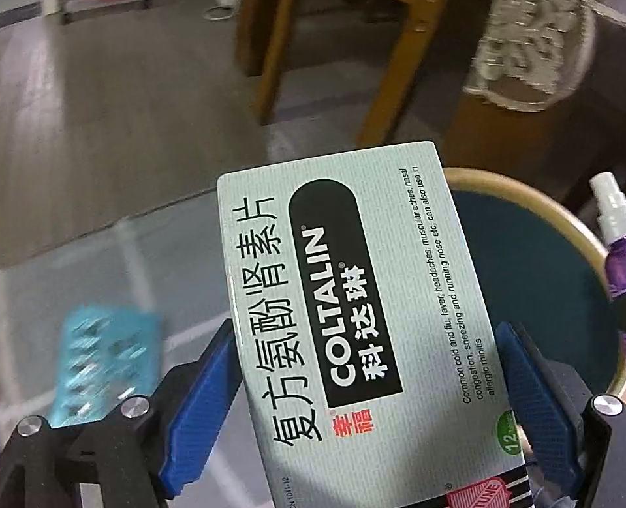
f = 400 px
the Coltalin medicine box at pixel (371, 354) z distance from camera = 101 millimeters
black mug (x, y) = not in frame
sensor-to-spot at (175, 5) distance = 1175 millimeters
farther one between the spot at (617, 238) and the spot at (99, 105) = the spot at (99, 105)
